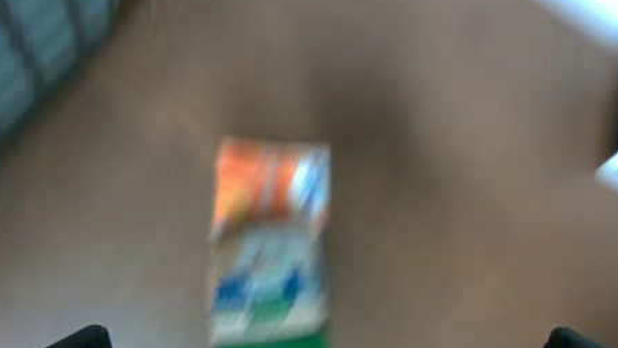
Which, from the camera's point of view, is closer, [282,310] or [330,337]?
[282,310]

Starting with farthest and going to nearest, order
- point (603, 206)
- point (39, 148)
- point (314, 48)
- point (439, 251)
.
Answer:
point (603, 206) > point (314, 48) > point (439, 251) > point (39, 148)

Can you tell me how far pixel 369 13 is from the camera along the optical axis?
1.314ft

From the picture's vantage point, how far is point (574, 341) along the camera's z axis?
82 mm

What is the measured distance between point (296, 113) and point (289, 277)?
15.0cm

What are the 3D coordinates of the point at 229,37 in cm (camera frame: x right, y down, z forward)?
(-6.3, -10.8, 36.0)

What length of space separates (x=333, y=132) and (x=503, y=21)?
224 millimetres

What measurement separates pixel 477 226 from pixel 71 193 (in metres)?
0.305

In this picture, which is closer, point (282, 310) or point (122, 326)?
point (282, 310)

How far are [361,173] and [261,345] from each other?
162 mm

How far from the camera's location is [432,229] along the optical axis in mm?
353

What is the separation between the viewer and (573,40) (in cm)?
45.6

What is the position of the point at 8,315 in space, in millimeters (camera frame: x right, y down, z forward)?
(-181, 86, 268)

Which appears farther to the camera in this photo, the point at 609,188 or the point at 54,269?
the point at 609,188

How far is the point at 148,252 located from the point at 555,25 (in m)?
0.444

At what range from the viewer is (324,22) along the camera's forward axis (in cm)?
38.6

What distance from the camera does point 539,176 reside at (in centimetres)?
39.3

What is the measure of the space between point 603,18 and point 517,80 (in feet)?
0.439

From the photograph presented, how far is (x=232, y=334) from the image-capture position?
24.1 cm

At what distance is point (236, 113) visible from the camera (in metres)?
0.342

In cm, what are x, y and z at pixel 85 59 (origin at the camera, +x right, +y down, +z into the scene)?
(-15.4, -7.9, 31.5)

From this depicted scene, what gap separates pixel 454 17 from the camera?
42.4 centimetres

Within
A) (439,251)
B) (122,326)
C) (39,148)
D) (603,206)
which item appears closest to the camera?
(122,326)
